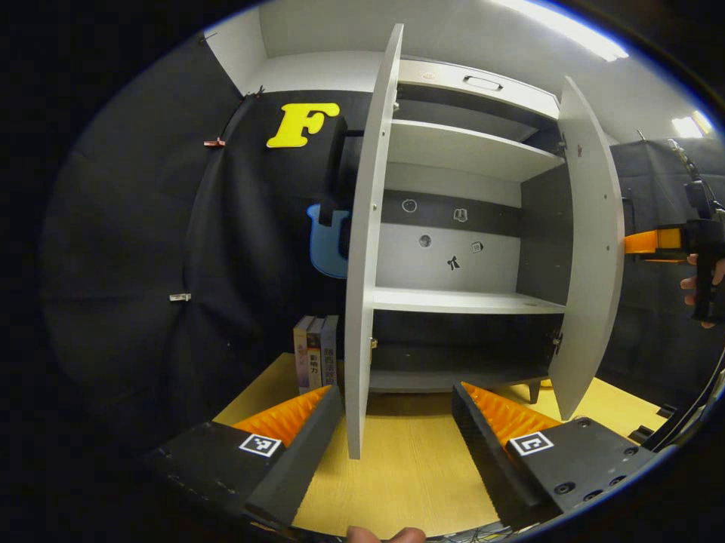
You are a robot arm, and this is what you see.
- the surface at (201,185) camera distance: 0.77 m
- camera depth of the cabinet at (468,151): 0.53 m
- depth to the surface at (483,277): 0.71 m
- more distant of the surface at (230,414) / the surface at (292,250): the surface at (292,250)
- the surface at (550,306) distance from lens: 0.44 m
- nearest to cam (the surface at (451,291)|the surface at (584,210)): the surface at (584,210)
